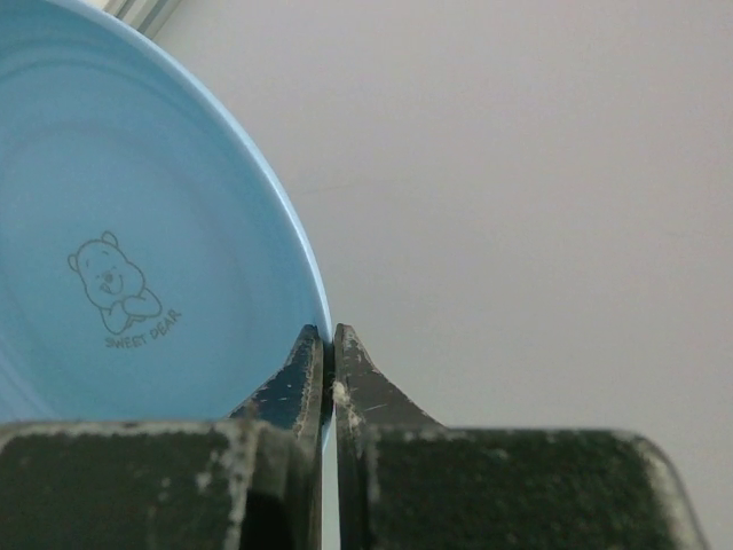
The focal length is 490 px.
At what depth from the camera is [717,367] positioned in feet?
1.084

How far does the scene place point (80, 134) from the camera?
0.537ft

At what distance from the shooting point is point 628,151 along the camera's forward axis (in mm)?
335

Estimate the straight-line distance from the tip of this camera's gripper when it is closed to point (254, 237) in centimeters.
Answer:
4.0

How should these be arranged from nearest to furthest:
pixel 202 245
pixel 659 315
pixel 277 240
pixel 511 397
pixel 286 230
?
1. pixel 286 230
2. pixel 277 240
3. pixel 202 245
4. pixel 659 315
5. pixel 511 397

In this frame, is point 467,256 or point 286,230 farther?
point 467,256

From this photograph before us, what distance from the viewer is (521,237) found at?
359 mm

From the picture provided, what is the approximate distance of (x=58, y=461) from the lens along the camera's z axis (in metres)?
0.031

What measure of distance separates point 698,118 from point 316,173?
0.855 feet

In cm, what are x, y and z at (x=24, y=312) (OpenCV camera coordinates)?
(-14.5, 1.6, 19.8)

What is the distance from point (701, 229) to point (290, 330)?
29.2cm

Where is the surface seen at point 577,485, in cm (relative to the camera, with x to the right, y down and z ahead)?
(1.4, 1.4, 3.3)

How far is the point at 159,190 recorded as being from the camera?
165mm

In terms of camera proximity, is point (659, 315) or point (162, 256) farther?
point (659, 315)

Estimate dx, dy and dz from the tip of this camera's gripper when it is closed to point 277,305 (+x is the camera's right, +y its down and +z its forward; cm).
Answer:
(-1.9, -0.8, 1.5)

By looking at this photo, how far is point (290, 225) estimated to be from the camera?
12.5 centimetres

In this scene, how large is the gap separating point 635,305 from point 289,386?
1.037 feet

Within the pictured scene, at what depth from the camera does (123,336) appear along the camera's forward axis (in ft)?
0.628

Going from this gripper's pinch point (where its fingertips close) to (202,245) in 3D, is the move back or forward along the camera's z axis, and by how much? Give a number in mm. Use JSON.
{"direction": "forward", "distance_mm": 20}

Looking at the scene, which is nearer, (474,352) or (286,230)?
(286,230)

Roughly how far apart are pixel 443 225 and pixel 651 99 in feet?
0.505

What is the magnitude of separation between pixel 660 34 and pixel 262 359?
1.068 ft

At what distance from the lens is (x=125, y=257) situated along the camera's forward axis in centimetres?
17.8

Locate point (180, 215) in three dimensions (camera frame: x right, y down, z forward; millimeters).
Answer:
(-65, -21, 167)

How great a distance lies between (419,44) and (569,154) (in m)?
0.135

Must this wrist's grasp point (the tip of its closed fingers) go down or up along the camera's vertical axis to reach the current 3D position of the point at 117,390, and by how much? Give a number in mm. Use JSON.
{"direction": "down", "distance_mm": 31}

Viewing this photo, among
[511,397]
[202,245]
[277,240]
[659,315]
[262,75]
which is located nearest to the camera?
[277,240]
